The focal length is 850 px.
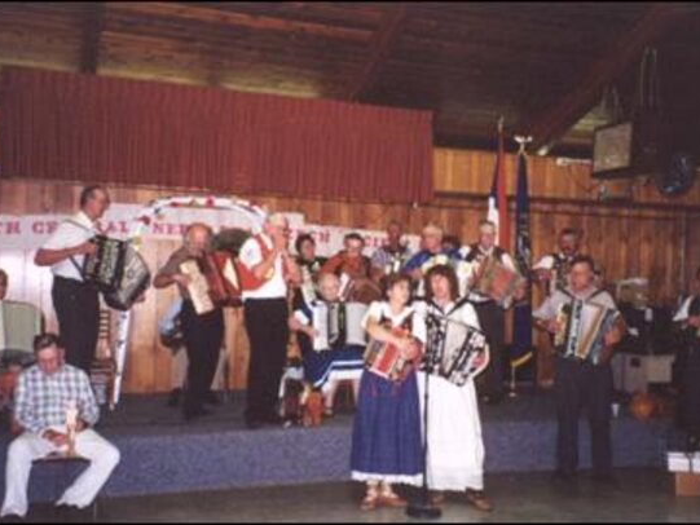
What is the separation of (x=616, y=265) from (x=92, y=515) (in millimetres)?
7702

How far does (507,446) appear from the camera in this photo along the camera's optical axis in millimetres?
7330

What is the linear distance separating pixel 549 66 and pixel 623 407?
357 cm

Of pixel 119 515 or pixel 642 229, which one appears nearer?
pixel 119 515

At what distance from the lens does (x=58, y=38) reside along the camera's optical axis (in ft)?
25.9

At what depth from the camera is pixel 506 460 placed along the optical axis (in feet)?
24.1

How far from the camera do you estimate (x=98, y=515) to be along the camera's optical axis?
5846 mm

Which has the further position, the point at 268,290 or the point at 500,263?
the point at 500,263

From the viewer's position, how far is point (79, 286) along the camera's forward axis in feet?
22.1

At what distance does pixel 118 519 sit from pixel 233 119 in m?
4.06

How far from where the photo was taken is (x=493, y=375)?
842cm

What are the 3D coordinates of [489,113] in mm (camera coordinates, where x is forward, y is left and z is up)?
(9917, -1629, 1742)

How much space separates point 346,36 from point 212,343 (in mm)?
3165

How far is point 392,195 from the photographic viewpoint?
29.2 feet

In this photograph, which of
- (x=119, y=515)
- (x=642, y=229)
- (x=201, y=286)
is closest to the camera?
(x=119, y=515)

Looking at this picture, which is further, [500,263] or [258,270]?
[500,263]

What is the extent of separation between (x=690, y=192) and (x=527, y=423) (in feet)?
17.4

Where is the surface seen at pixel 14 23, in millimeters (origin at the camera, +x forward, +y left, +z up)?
(7606, 2945, 2099)

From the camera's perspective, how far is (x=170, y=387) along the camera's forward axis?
9430mm

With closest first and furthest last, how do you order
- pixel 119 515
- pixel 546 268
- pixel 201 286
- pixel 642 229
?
pixel 119 515, pixel 201 286, pixel 546 268, pixel 642 229

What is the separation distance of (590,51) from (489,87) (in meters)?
1.19

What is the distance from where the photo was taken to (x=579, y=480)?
7.04m

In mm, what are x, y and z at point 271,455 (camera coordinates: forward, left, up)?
(6717, 617, -1516)
